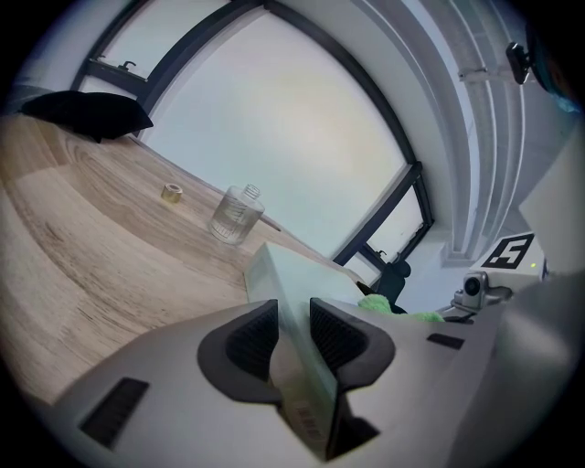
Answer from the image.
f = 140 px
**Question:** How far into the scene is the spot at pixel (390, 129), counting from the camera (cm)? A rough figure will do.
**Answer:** 72 centimeters

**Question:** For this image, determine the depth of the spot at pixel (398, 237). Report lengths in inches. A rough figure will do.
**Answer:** 48 inches

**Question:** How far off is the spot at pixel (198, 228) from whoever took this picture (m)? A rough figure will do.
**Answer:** 0.18 meters

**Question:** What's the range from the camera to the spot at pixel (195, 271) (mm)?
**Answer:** 127 millimeters

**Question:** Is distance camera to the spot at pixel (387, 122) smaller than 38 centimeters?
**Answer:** No

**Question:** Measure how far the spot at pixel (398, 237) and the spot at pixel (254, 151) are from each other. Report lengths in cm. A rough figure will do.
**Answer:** 149 centimeters

